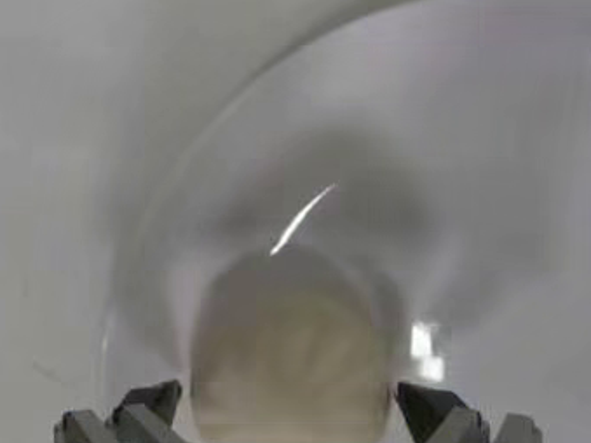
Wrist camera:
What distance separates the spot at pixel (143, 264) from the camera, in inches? Somewhere near 9.1 inches.
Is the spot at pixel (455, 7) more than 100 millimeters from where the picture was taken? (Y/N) Y.
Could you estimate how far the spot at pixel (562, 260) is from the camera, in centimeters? Around 24.5 centimeters.
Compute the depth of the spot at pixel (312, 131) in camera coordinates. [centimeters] Maybe 23.7 centimeters.
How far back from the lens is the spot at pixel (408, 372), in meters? The spot at pixel (408, 372) sits about 0.247 meters away.
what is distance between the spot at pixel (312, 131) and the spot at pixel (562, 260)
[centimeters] Just about 11.8 centimeters.
